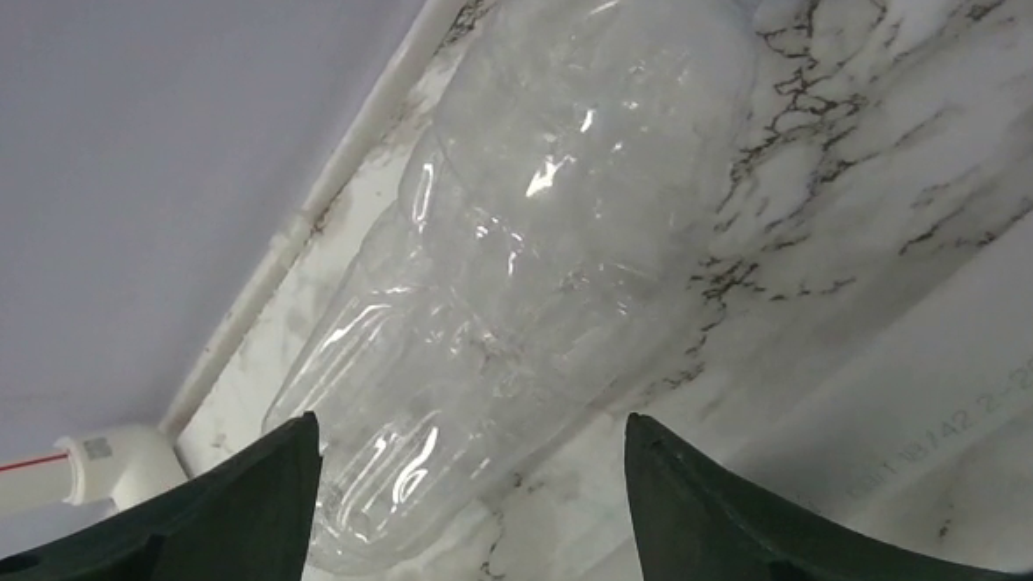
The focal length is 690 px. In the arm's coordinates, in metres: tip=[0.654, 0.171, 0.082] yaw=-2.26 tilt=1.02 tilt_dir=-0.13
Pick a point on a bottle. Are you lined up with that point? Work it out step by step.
Bottle: at (509, 288)
Where the gripper would land if it went straight down: (610, 403)
Error right in the picture ≈ -0.035 m
Error up in the picture ≈ 0.032 m
Picture right, in the arm's axes = (cos(yaw), sin(yaw)) = (cos(-2.26), sin(-2.26)) = (-0.636, -0.772)
Picture up, in the arm's axes = (-sin(yaw), cos(yaw)) = (0.772, -0.636)
Move = error right * picture right + error up * picture up = -0.035 * (-0.636, -0.772) + 0.032 * (0.772, -0.636) = (0.047, 0.007) m
Target = tip + move = (0.654, 0.171) + (0.047, 0.007) = (0.701, 0.178) m
Distance to move = sqrt(0.047^2 + 0.007^2) = 0.048 m
Lined up (within 0.02 m)? 0.048 >= 0.02, so no
